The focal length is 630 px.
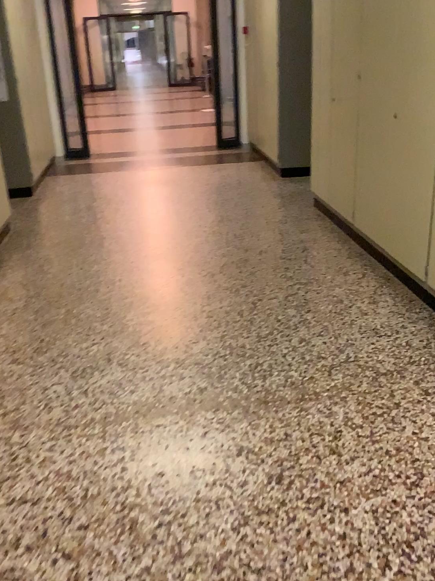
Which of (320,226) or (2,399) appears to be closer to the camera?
(2,399)

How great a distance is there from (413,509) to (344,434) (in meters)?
0.46

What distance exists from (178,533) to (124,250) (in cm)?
292

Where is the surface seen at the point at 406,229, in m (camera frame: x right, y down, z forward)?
(1.07, -0.34, 3.61)

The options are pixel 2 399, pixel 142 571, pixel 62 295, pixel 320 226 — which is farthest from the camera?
pixel 320 226

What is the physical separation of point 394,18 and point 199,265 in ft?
6.22

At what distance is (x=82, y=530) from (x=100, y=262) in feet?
8.68

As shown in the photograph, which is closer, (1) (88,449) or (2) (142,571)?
(2) (142,571)

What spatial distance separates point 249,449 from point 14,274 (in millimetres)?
2511

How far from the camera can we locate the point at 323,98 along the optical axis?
472 centimetres

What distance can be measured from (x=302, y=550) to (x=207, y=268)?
8.37 feet

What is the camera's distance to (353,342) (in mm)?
3147

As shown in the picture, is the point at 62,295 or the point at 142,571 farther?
the point at 62,295

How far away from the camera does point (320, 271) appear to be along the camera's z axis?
409 centimetres

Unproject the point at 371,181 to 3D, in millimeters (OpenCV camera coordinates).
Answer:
(1005, -709, 4161)

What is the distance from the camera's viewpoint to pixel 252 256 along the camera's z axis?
14.5 feet

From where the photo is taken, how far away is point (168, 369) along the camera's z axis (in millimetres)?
2989

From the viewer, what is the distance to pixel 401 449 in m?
2.32

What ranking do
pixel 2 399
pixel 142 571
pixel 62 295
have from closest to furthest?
pixel 142 571
pixel 2 399
pixel 62 295

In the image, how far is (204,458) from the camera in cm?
233

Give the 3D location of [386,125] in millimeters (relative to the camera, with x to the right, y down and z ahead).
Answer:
(1008, -986, 3809)

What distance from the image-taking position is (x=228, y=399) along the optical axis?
8.94 feet

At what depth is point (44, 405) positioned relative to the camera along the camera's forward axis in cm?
272
